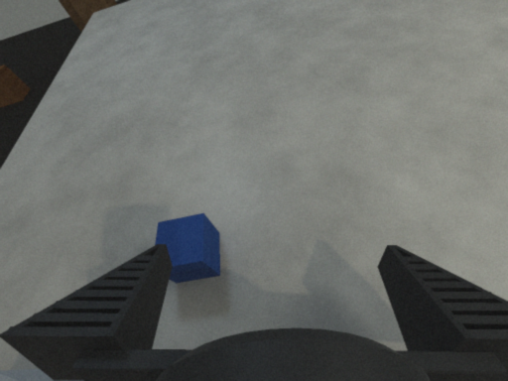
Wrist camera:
Relative to the end effector, the cube @ (190, 247) falls on the left.
The spot at pixel (66, 159) sits 28.7 centimetres from the gripper's fingertips.
Given the spot at pixel (69, 163) and the spot at pixel (475, 114), the closer one to the gripper is the spot at pixel (475, 114).
